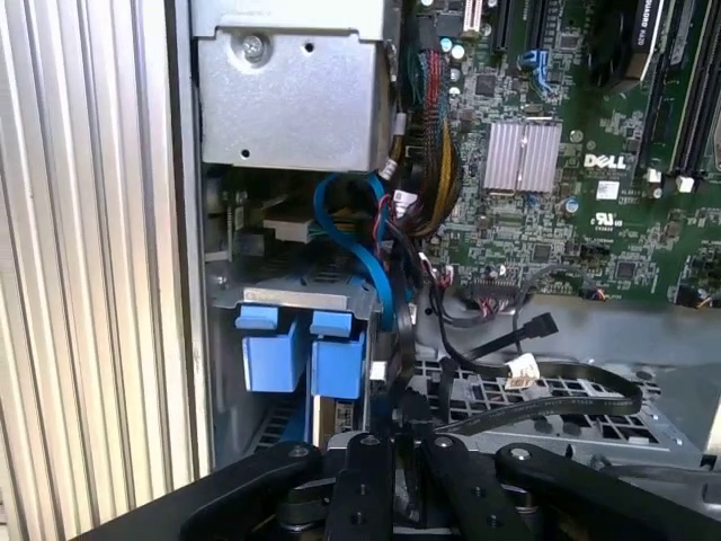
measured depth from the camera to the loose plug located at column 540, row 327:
28.9 centimeters
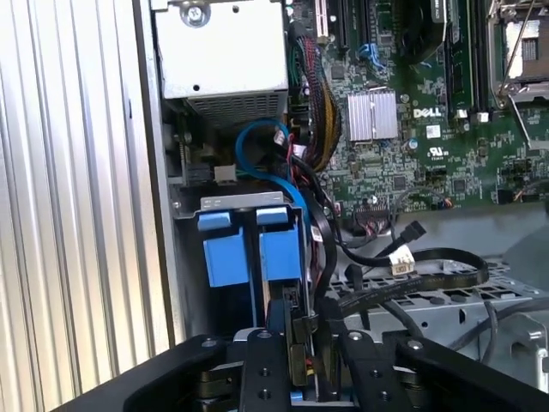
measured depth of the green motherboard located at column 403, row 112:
31.3 centimeters
